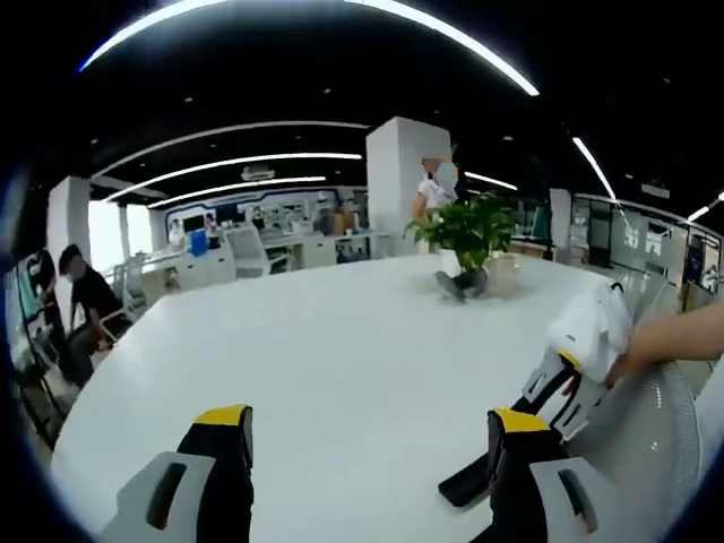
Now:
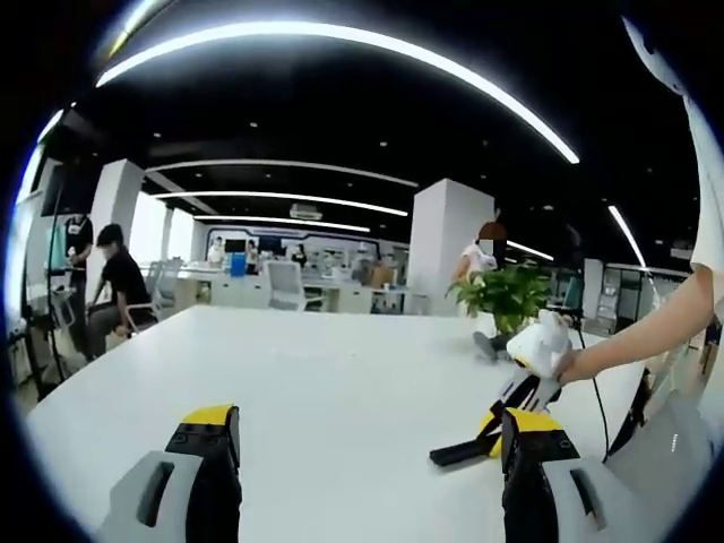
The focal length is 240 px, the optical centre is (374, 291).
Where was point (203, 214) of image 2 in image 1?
[156, 201]
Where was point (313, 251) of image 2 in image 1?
[273, 210]
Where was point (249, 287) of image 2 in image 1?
[213, 262]
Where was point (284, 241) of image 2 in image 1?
[241, 206]
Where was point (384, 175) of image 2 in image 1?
[332, 122]
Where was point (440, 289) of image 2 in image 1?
[401, 227]
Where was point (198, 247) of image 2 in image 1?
[158, 235]
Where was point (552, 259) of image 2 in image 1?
[516, 189]
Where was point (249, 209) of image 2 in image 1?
[200, 183]
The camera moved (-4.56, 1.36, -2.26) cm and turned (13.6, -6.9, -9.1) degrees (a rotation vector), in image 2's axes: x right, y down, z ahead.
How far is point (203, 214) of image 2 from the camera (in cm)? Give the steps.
Match in image 1: (156, 201)
Lens distortion: too large to triangulate
Depth ~ 431.6 cm
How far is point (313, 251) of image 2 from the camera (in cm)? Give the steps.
Match in image 1: (273, 210)
Lens distortion: too large to triangulate
Depth ~ 453.7 cm
